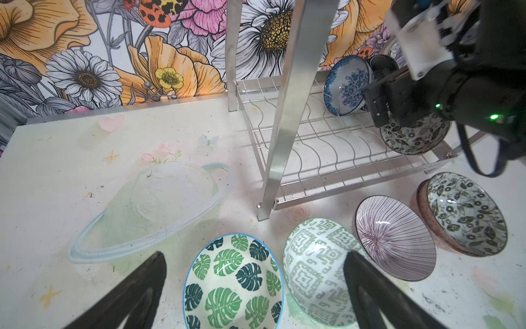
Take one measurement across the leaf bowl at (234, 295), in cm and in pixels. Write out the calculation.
Actual size ≈ 12.3 cm
Edge pixels: (186, 281), (282, 281)
Apparent size = 282 − 186 = 96 px
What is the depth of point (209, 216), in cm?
32.6
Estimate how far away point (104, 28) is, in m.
0.35
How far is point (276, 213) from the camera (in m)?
0.34
